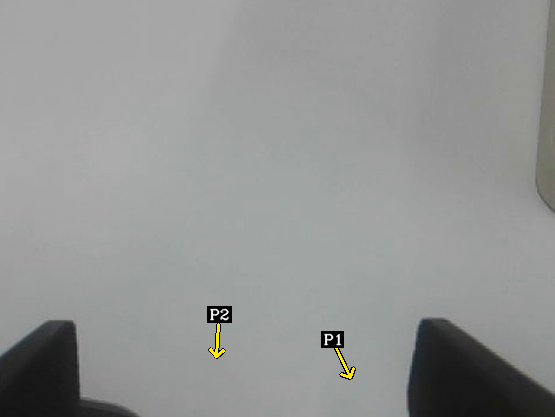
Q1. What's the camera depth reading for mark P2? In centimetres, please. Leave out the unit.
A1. 36.9

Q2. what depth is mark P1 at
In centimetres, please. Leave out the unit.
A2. 36.7

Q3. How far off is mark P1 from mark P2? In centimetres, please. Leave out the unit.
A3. 6.9

